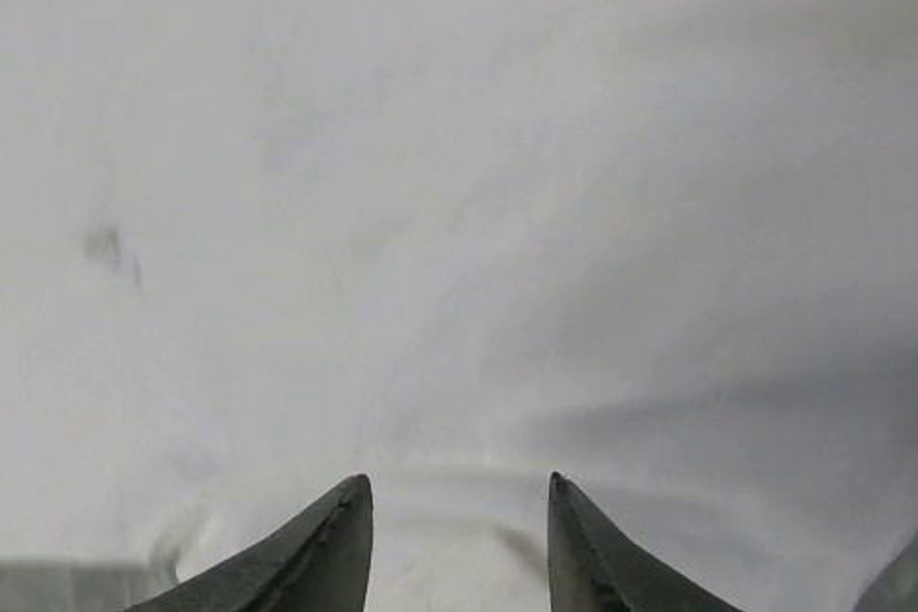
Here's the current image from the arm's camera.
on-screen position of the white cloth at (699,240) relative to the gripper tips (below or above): above
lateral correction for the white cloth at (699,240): right
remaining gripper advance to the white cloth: 6 cm
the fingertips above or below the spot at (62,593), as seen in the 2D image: above
